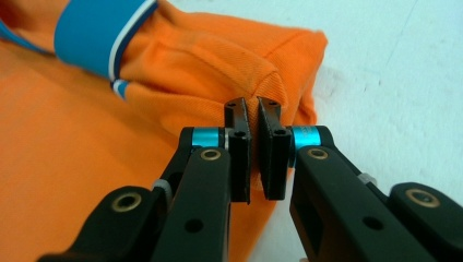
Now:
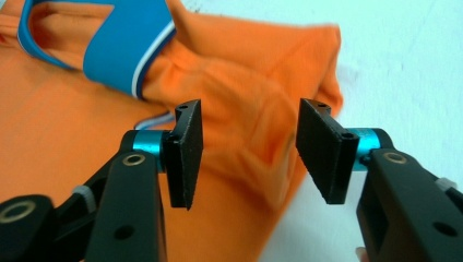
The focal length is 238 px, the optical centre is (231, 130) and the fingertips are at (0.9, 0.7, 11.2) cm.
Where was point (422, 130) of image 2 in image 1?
[399, 153]
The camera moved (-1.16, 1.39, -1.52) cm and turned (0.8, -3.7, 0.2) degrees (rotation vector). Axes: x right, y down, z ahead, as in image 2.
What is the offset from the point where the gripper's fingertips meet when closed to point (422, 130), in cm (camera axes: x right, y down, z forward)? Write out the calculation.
Same point in image 1: (399, 153)
Lens distortion: small
Corrected for the turn = (399, 153) rotated by (-0.8, 3.7, -0.2) degrees = (424, 157)
Parallax in y = 157 - 130 = 27 px
Pixels from centre = 157 - 130 = 27 px
Depth = (focal length * move down - pixels from centre * move ahead) / parallax = (238 * 1.39 - 27 * (-1.52)) / 27 = (330.82 - (-41.04)) / 27 = 371.86 / 27 = 13.8 cm
Right of the camera = (x - centre x) * depth / focal length = (422 - 231) * 13.8 / 238 = 11.1 cm
Down from the camera = (y - centre y) * depth / focal length = (130 - 130) * 13.8 / 238 = 0.0 cm
Offset = (right, down, depth) - fingertips = (11.1, 0.0, 13.8) - (0.9, 0.7, 11.2) = (10.2, -0.7, 2.6) cm
Between the fingers? no
